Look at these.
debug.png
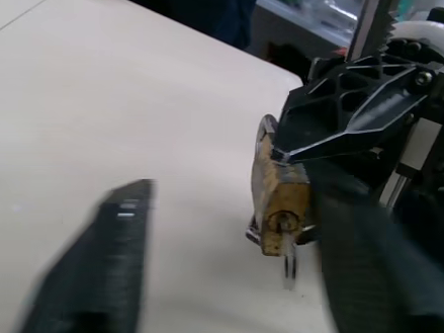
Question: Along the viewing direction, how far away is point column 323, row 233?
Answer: 0.091 meters.

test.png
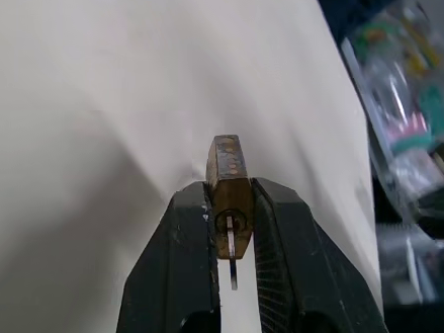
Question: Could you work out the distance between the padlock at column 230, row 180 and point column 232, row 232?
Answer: 0.012 meters.

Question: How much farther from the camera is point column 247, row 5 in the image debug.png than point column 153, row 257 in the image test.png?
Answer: 0.693 meters.

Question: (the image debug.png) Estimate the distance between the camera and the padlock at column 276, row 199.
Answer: 0.098 meters.

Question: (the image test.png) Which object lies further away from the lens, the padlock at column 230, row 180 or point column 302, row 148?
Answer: Point column 302, row 148.

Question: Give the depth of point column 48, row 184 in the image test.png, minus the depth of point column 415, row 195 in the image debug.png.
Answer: -0.068 meters.

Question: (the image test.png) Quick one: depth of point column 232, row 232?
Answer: 0.097 meters.

